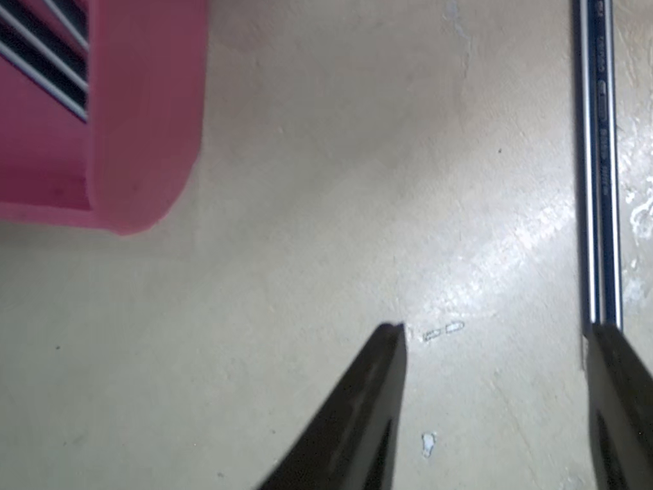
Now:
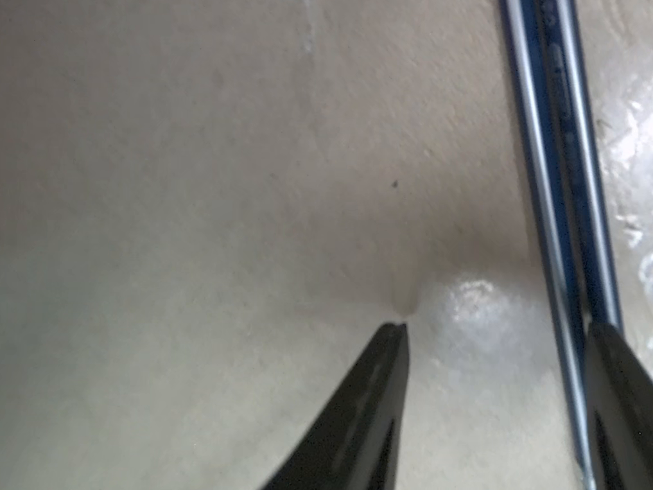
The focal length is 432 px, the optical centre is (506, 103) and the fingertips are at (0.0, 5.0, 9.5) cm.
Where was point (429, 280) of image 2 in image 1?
[510, 212]
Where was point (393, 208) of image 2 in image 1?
[496, 165]
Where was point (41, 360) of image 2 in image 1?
[244, 248]
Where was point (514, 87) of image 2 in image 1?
[577, 100]
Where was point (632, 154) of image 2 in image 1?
[633, 146]
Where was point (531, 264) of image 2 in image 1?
[571, 209]
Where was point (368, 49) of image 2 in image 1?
[498, 71]
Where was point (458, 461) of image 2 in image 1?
[508, 339]
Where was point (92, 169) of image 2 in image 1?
[317, 122]
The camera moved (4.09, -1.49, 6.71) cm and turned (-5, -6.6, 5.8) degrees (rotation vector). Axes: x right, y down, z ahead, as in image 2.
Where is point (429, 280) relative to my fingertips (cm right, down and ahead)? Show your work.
In image 1: (510, 212)
Lens distortion: small
Without the rotation = (510, 212) rotated by (5, 6.6, -5.8) degrees = (569, 170)
Shift in x = 569 - 429 = 140 px
Pixels from centre = 569 - 506 = 63 px
Depth = (focal length · move right - pixels from centre · move ahead) / shift = (432 · 4.09 - 63 · 6.71) / 140 = (1766.88 - 422.73) / 140 = 1344.15 / 140 = 9.6 cm
Right of the camera ≈ -1.7 cm
Down from the camera ≈ 3.7 cm
From the fingertips = (right, down, depth) - fingertips = (-1.7, 3.7, 9.6) - (0.0, 5.0, 9.5) = (-1.7, -1.3, 0.1) cm
Would the fingertips close on that exact spot? maybe
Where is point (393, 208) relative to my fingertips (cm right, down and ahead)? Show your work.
In image 1: (496, 165)
Lens distortion: small
Without the rotation = (496, 165) rotated by (5, 6.6, -5.8) degrees = (550, 125)
Shift in x = 550 - 393 = 157 px
Pixels from centre = 550 - 506 = 44 px
Depth = (focal length · move right - pixels from centre · move ahead) / shift = (432 · 4.09 - 44 · 6.71) / 157 = (1766.88 - 295.24) / 157 = 1471.64 / 157 = 9.4 cm
Right of the camera ≈ -2.5 cm
Down from the camera ≈ 2.1 cm
From the fingertips = (right, down, depth) - fingertips = (-2.5, 2.1, 9.4) - (0.0, 5.0, 9.5) = (-2.5, -2.9, -0.1) cm
Would the fingertips close on that exact spot? no
